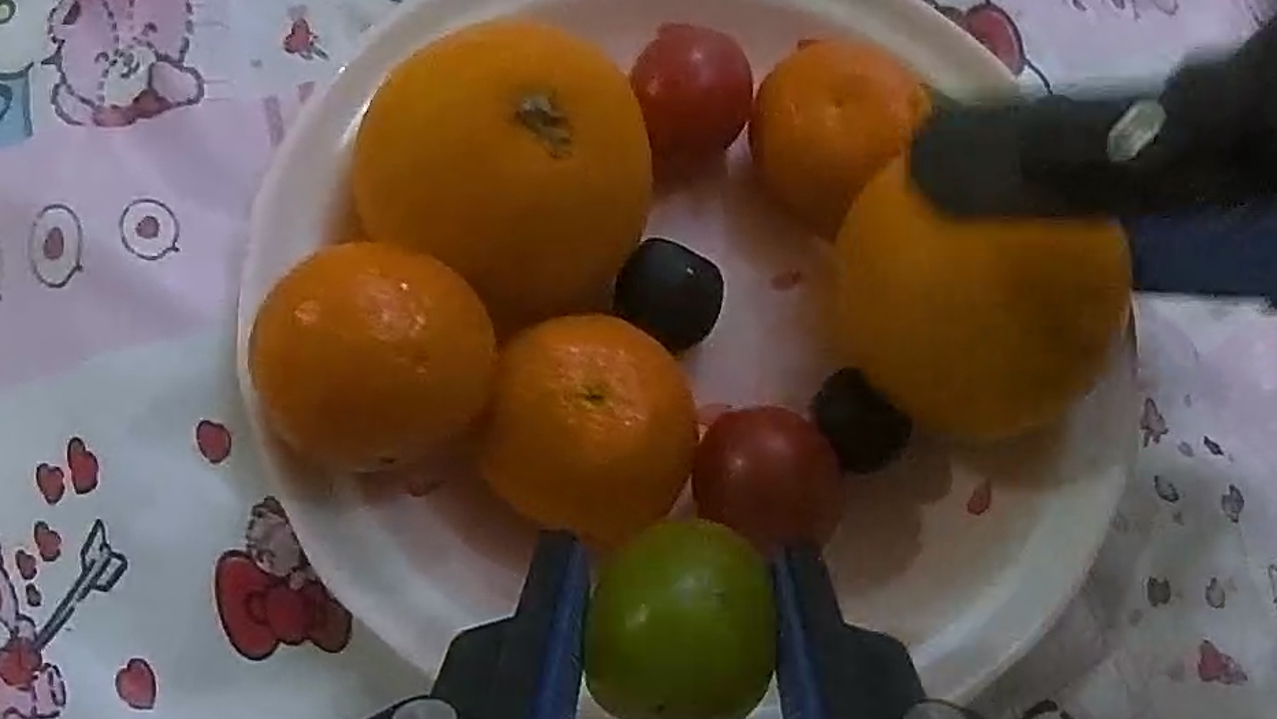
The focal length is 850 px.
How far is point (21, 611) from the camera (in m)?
0.124
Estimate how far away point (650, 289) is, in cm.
17.5
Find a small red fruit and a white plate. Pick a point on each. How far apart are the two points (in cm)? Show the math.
Small red fruit: pixel (764, 467), depth ≈ 15.7 cm
White plate: pixel (954, 555), depth ≈ 17.1 cm
Difference in the image plane ≈ 4.9 cm
Depth difference = 17.1 − 15.7 = 1.4 cm
Straight-line distance = √(difference in the image plane² + depth difference²) = √(4.9² + 1.4²) = 5.1 cm
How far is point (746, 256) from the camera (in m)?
0.198
